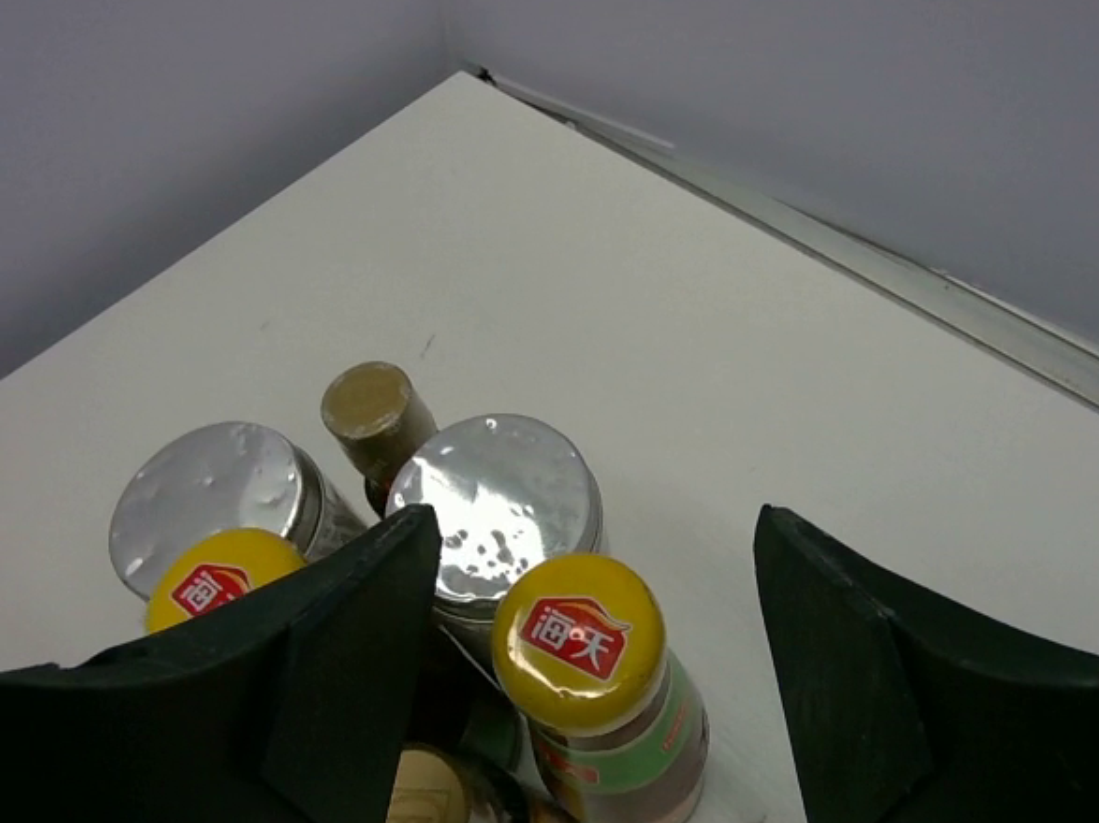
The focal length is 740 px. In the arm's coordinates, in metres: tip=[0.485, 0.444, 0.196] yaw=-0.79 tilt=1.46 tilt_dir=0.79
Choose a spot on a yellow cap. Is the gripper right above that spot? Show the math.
Yellow cap: pixel (577, 642)
Going straight down, the gripper lands at: (636, 722)
Offset right in the image ≈ -0.003 m
Offset up in the image ≈ -0.025 m (measured parallel to the ground, though from here the point appears above the landing spot)
Image right, in the arm's axes = (cos(yaw), sin(yaw)) = (cos(-0.79), sin(-0.79)) = (0.704, -0.710)
Image up, in the arm's axes = (-sin(yaw), cos(yaw)) = (0.710, 0.704)
Move = offset right × image right + offset up × image up = -0.003 × (0.704, -0.710) + (-0.025) × (0.710, 0.704) = (-0.020, -0.015) m
Target = tip + move = (0.485, 0.444) + (-0.020, -0.015) = (0.465, 0.429) m
Length of the move = √((-0.020)² + (-0.015)²) = 0.025 m
Lined up (within 0.02 m)? 0.025 ≥ 0.02, so no
